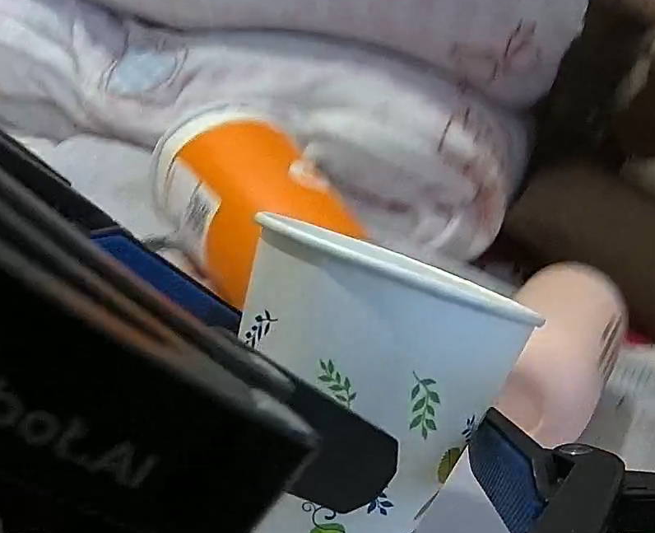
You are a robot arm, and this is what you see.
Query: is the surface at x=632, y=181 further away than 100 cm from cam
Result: no
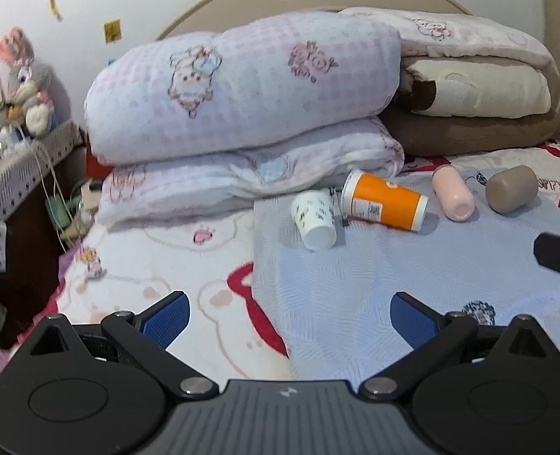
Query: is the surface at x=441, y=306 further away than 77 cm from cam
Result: no
